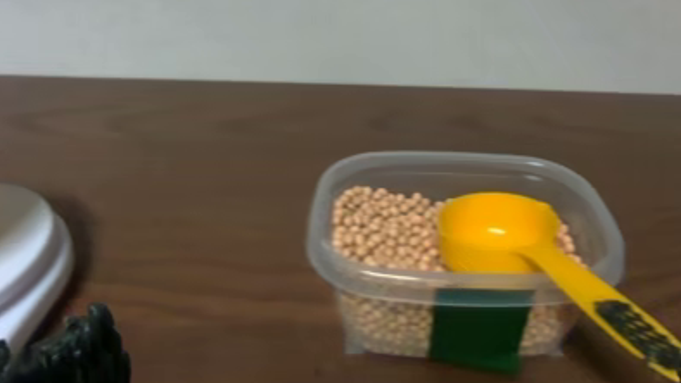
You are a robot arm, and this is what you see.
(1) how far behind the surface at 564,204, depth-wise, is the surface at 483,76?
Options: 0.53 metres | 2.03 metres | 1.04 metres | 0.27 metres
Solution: 0.27 metres
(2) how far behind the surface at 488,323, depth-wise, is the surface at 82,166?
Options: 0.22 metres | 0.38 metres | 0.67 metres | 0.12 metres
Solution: 0.22 metres
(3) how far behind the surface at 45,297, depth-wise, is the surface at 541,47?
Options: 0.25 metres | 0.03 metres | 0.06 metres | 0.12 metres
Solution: 0.25 metres
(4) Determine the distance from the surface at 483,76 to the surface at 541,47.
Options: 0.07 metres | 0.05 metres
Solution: 0.07 metres
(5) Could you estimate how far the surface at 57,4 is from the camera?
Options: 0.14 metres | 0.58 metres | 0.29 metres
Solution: 0.58 metres
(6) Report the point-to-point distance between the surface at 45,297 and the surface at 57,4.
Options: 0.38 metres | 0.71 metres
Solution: 0.38 metres
